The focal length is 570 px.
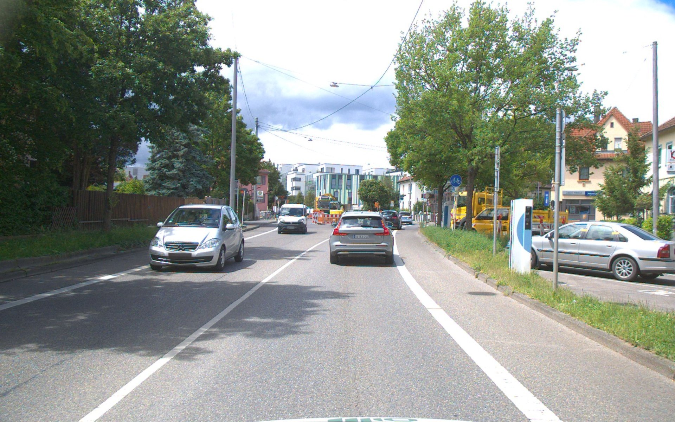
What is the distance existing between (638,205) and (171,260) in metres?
31.1

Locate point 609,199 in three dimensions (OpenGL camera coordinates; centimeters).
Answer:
(1815, 49, -3866)

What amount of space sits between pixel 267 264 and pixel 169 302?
654 centimetres

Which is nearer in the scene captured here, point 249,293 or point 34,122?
point 249,293

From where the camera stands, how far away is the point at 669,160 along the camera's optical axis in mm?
35921

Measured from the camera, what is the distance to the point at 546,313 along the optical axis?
871 cm

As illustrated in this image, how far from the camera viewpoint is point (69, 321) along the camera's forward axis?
7.70 meters

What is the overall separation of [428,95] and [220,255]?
14.3 metres

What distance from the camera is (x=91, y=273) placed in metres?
13.1

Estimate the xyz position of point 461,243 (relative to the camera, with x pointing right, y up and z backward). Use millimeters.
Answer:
(3811, -1113, -18320)

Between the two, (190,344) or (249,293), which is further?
(249,293)

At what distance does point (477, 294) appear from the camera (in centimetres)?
1065

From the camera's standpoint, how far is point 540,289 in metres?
9.94

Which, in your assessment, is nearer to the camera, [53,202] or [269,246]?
[53,202]

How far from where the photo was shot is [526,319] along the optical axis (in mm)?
8143

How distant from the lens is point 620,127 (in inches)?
2365

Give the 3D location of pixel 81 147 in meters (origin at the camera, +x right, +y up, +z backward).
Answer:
(-10.27, 2.24, -22.26)

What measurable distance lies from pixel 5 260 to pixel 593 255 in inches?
562

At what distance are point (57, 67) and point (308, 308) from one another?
1554 cm

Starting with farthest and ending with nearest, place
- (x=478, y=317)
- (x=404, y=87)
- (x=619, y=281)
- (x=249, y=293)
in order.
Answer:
(x=404, y=87)
(x=619, y=281)
(x=249, y=293)
(x=478, y=317)

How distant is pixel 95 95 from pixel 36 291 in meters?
11.8

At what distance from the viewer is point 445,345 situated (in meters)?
6.67

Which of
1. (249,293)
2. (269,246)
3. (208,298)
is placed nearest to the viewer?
(208,298)
